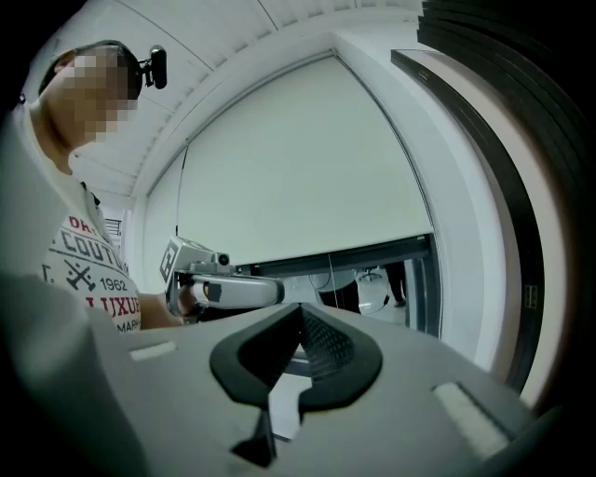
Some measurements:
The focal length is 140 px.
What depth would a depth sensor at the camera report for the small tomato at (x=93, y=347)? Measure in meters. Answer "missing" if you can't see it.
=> missing
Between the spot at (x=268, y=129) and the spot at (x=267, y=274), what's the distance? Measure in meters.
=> 0.894 m
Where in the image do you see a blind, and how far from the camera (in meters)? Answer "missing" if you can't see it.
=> (x=298, y=177), 0.680 m
